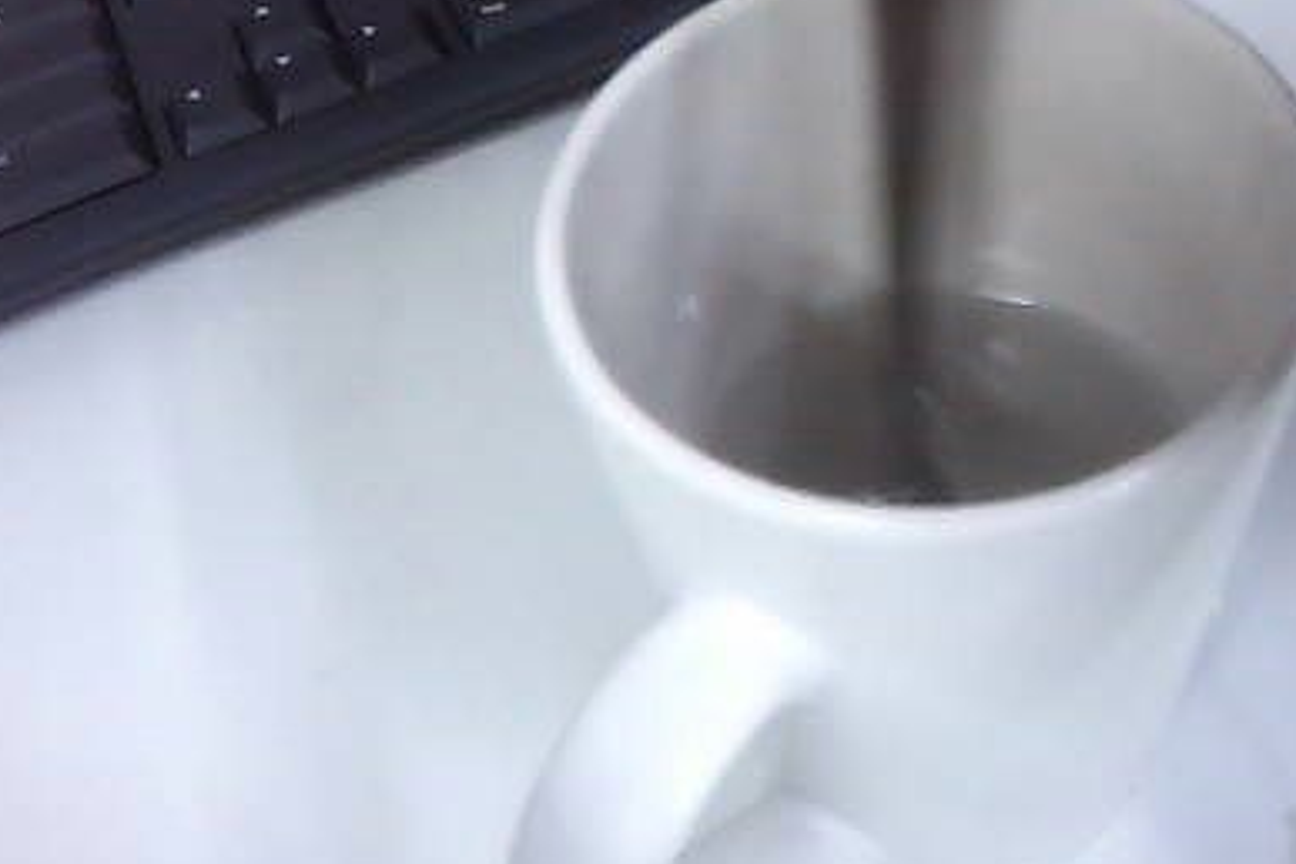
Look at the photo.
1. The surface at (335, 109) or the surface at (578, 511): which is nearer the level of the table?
surface at (578, 511)
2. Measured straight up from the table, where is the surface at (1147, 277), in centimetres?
8.7
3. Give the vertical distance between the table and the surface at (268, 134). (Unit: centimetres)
2.2
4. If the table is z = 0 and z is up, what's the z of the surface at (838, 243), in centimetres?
8.1
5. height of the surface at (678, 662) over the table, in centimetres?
10.0
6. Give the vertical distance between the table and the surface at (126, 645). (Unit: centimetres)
0.0
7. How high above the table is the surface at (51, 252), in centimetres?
1.7
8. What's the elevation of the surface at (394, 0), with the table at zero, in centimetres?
2.4
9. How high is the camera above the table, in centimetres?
24.1
